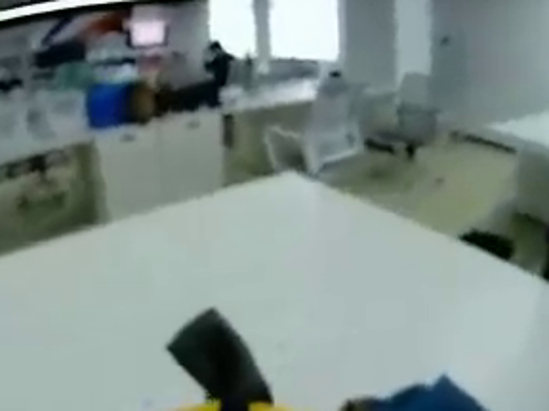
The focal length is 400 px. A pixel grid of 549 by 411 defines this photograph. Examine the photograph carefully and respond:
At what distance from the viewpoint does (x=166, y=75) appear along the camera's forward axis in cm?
424.3

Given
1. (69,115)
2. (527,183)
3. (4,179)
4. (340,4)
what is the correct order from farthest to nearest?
(340,4) > (4,179) > (527,183) > (69,115)

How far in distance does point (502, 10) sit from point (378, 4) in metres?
1.561

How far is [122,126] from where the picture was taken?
2.162 m

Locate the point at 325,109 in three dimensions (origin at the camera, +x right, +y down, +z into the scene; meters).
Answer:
(0.295, -0.552, 2.274)

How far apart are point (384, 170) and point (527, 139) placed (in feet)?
6.154

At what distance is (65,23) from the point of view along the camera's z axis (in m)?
4.959

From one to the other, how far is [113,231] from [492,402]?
832 mm

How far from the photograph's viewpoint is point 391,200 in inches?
116.95

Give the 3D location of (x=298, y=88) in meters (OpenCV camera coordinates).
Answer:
(0.226, -1.049, 3.525)

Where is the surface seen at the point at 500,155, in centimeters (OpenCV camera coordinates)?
(266.0, -62.2, 420.5)

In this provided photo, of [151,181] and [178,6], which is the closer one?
[151,181]

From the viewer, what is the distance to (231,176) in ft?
11.230

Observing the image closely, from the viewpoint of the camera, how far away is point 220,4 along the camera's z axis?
543.3 centimetres

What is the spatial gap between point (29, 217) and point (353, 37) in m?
3.714

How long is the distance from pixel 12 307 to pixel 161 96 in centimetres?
197.5

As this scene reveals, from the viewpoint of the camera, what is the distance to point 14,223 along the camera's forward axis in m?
2.788

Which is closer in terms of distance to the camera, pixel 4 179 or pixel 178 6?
pixel 4 179

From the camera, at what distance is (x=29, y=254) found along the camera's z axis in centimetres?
79.1

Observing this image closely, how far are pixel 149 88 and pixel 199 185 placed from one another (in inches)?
27.03

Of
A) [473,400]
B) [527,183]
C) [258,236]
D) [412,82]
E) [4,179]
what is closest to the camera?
[473,400]

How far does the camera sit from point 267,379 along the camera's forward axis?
480 millimetres

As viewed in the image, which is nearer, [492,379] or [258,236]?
[492,379]
